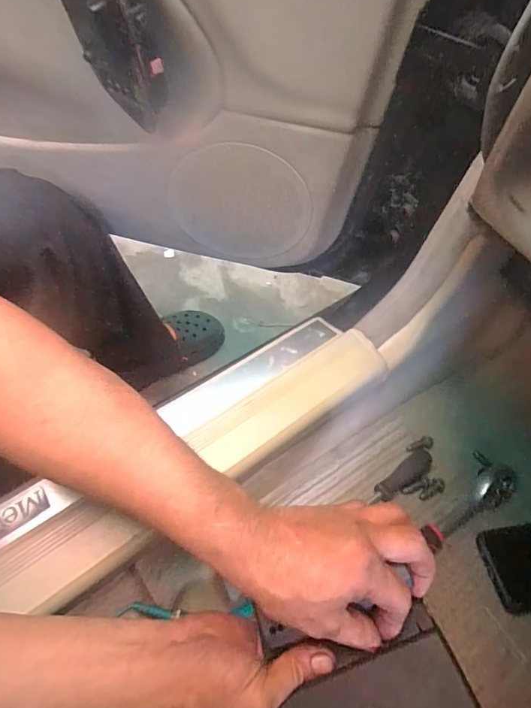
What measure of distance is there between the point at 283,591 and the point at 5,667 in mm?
181

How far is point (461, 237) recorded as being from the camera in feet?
1.343

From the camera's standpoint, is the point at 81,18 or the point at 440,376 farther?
the point at 440,376

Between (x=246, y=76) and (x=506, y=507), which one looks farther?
(x=506, y=507)

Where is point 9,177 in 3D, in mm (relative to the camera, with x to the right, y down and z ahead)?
(-231, -160, 379)

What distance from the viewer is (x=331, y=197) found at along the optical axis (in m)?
0.424

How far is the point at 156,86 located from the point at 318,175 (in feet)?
0.526

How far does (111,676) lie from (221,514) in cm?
12.6

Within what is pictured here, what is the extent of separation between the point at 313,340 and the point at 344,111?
25.4 cm

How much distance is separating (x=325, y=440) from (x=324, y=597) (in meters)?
0.229

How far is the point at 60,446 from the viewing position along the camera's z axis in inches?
10.87

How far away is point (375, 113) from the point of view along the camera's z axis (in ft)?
1.179

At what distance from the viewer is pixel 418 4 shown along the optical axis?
0.985 ft

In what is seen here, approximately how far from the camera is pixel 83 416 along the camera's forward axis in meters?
0.280

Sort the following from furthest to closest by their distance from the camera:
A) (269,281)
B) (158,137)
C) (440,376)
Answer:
(269,281) > (440,376) > (158,137)

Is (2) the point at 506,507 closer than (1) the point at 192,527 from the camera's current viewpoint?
No

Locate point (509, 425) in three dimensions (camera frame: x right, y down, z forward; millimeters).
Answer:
(342, 98, 609)

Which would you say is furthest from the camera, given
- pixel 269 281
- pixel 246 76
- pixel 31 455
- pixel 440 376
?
pixel 269 281

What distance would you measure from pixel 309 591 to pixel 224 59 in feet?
1.257

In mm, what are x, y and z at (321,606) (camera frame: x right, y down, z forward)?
(35, 156, 279)

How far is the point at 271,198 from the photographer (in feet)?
1.393

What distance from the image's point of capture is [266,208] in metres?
0.435

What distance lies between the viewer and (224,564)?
0.286 m
